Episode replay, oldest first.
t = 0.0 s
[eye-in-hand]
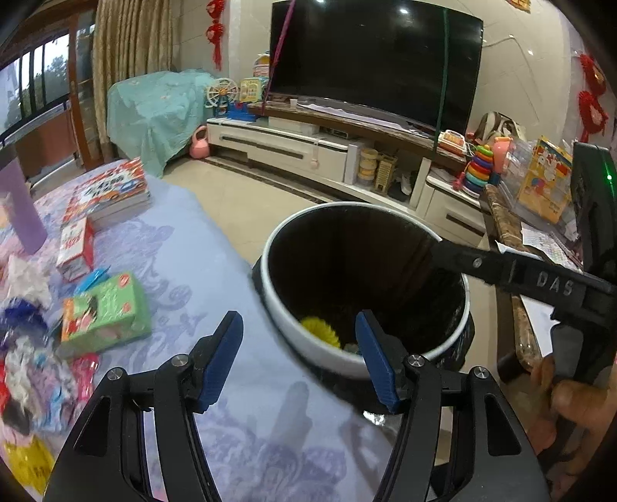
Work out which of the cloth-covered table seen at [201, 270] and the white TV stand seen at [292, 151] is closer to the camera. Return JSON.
{"result": "cloth-covered table"}
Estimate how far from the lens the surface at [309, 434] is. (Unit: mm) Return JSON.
{"result_mm": 120}
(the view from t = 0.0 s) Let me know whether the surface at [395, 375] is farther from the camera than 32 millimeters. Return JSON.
{"result": true}
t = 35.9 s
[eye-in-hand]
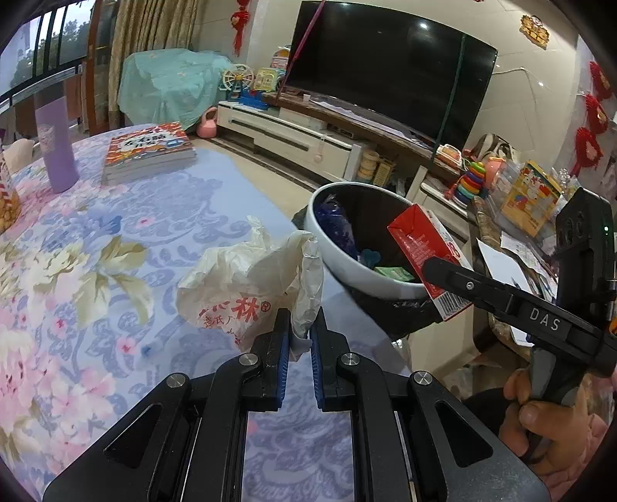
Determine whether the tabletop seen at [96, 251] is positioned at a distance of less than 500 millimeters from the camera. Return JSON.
{"result": true}
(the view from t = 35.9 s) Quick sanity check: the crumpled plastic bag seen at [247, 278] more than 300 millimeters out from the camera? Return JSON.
{"result": false}
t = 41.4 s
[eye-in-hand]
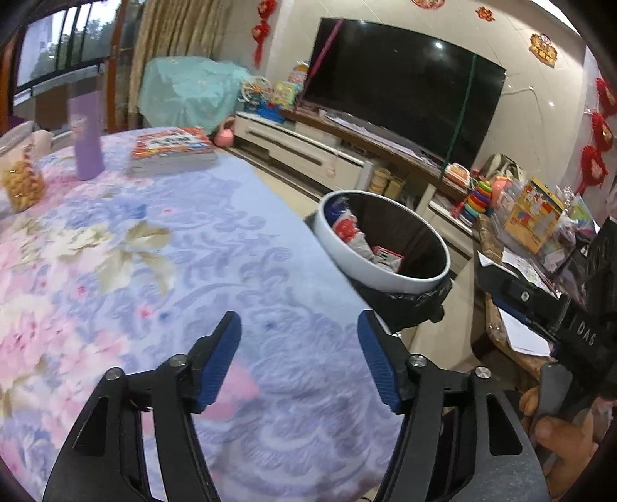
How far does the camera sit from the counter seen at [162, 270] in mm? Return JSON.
{"result_mm": 205}
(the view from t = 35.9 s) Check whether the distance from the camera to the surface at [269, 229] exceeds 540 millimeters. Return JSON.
{"result": false}
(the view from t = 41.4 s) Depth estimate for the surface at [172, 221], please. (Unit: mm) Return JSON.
{"result_mm": 259}
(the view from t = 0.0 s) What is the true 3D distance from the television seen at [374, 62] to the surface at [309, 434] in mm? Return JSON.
{"result_mm": 1350}
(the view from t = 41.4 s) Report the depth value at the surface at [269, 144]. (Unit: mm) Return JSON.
{"result_mm": 1542}
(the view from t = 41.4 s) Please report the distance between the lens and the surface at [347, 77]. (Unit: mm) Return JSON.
{"result_mm": 1145}
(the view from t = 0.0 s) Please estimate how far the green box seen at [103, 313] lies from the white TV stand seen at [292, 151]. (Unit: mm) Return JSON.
{"result_mm": 1271}
